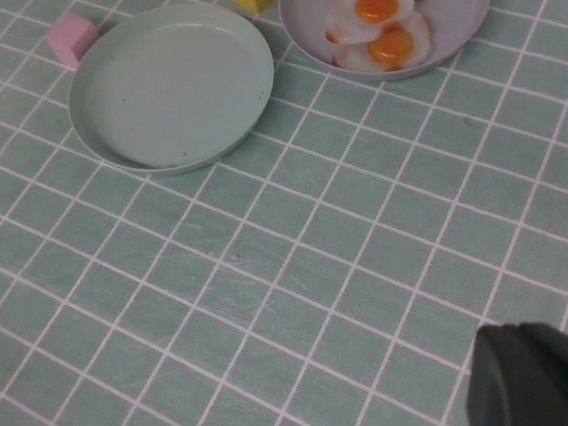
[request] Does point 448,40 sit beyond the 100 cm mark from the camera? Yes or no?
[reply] no
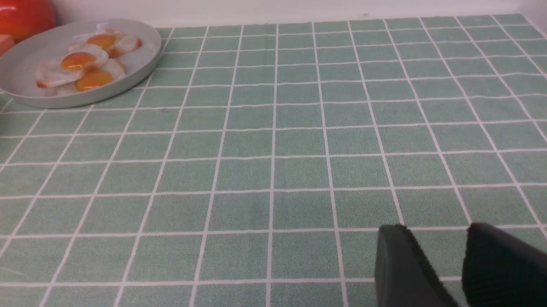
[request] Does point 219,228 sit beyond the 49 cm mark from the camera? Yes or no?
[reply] no
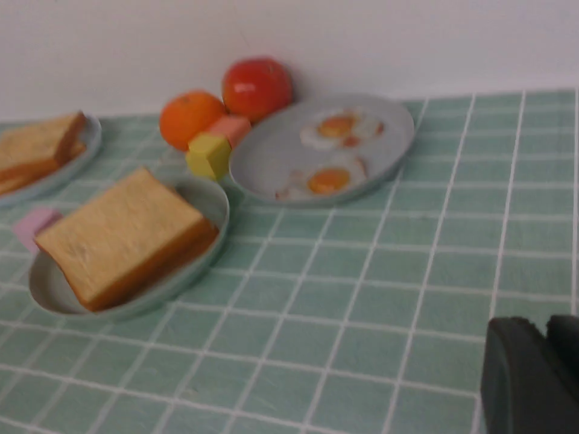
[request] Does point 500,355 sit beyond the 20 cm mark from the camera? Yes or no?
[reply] no
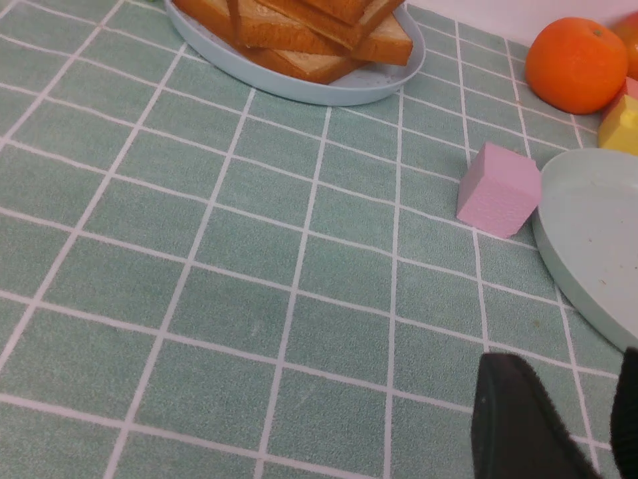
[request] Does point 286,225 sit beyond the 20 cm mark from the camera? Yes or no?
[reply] yes
